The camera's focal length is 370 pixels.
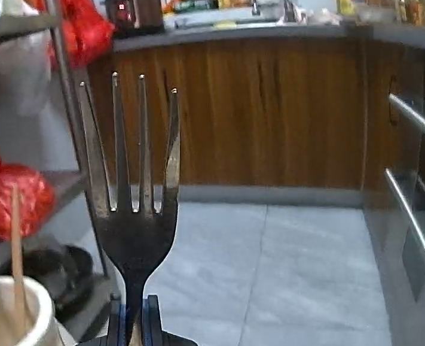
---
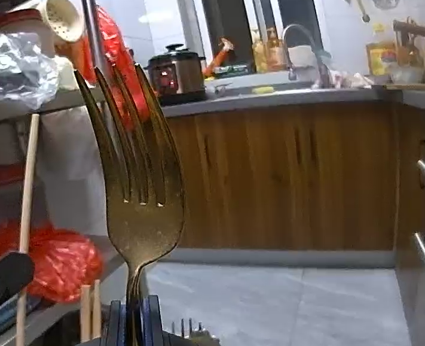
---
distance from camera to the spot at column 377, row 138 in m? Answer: 1.42 m
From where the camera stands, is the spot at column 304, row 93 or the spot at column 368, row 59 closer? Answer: The spot at column 304, row 93
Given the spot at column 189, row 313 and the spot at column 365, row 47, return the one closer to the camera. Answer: The spot at column 189, row 313
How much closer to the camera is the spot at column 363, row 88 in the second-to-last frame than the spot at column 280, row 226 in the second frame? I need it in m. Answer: 0.26 m
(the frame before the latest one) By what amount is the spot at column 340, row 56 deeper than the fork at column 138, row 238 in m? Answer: 1.24 m
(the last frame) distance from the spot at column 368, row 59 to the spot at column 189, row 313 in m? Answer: 1.55 m
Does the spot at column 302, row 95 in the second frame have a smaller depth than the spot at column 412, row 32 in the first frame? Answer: No
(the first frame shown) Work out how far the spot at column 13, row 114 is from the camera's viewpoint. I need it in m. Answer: 1.06 m
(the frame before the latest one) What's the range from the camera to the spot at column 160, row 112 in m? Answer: 1.61 m
